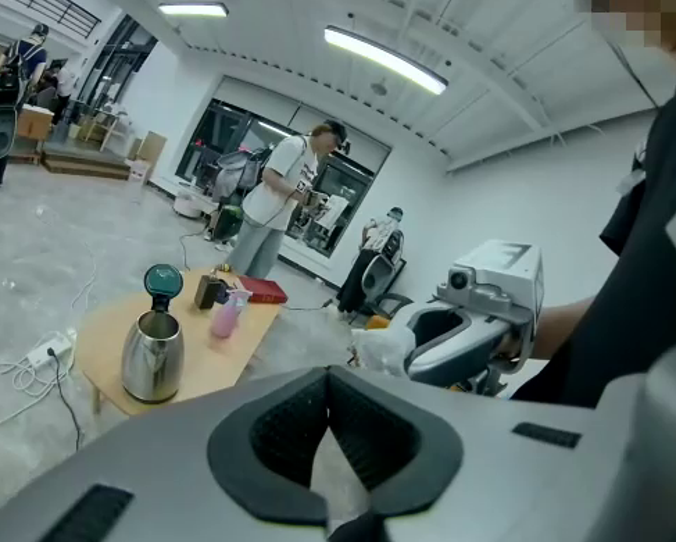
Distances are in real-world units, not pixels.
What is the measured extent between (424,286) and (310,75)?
148.84 inches

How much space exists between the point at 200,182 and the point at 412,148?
12.730 ft

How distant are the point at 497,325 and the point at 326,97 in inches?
160.60

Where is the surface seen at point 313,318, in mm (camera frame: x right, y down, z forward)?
(-280, 541, 2310)

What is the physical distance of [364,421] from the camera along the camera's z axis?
0.08m

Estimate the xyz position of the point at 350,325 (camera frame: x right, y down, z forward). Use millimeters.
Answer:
(164, 711, 2661)

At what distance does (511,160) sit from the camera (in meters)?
1.87

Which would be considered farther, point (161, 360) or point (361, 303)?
point (361, 303)

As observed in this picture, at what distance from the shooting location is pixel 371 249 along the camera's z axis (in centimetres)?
310.7

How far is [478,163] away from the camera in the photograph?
2493 mm

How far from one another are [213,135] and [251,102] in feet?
3.25

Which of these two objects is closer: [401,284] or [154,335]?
[154,335]

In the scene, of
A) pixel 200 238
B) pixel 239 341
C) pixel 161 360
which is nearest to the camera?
pixel 161 360

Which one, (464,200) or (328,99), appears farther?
(328,99)

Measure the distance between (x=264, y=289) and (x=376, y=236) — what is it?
2.43 metres

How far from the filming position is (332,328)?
2327 millimetres

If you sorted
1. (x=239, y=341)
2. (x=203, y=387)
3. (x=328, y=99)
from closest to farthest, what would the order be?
(x=203, y=387), (x=239, y=341), (x=328, y=99)

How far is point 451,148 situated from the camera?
282.7 centimetres

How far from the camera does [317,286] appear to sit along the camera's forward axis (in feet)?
10.87

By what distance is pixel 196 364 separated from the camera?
0.53m

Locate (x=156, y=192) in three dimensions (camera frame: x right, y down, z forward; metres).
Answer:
(-3.415, -1.489, 3.025)

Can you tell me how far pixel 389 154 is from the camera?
126.21 inches

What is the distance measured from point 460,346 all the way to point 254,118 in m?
4.51
